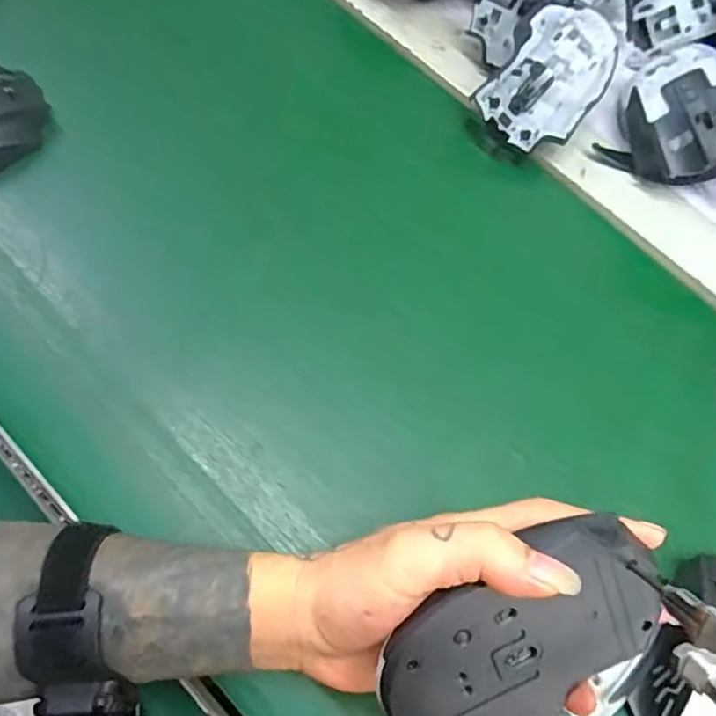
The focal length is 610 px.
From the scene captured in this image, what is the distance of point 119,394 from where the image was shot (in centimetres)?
36.3

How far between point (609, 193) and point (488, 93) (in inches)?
4.43

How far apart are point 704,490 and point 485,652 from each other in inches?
8.98

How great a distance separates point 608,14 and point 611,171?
0.360ft

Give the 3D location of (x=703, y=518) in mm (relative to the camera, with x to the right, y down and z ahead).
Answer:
(201, 96, 385)

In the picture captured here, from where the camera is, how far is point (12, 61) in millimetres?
434

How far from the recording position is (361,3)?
0.509 meters

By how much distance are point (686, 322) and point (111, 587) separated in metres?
0.388

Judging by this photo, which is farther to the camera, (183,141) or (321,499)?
(183,141)

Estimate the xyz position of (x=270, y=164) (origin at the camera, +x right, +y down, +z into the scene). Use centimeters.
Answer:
(-6.6, -14.0, 45.3)

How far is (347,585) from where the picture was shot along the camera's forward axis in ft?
0.761

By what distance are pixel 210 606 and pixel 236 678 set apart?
8.8 centimetres

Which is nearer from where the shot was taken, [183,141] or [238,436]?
[238,436]

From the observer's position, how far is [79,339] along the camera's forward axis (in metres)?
0.372

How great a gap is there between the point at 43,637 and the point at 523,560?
0.193 m

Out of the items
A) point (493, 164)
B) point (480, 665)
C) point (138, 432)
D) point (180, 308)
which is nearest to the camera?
point (480, 665)

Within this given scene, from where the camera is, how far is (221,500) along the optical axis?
0.343 m

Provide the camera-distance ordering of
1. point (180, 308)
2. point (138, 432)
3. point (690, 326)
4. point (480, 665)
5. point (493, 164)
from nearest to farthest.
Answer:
point (480, 665) → point (138, 432) → point (180, 308) → point (690, 326) → point (493, 164)

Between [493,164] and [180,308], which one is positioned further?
[493,164]

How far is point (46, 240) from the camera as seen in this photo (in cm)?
39.6

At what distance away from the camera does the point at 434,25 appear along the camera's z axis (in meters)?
0.511

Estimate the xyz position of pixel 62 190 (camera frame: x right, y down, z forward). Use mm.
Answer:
(-206, -116, 411)

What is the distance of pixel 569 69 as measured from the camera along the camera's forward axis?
0.481 meters
